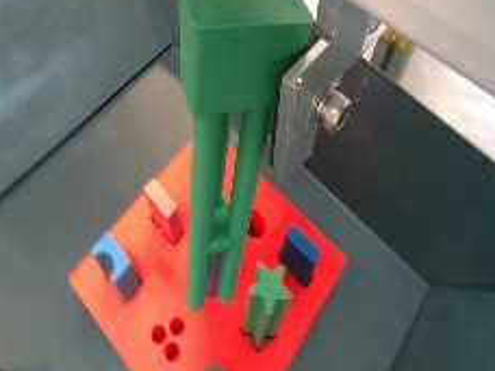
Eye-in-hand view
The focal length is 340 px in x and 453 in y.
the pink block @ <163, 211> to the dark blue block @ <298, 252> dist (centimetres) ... 14.6
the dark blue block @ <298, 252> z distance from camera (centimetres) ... 35.4
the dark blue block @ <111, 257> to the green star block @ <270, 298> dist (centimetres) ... 17.1
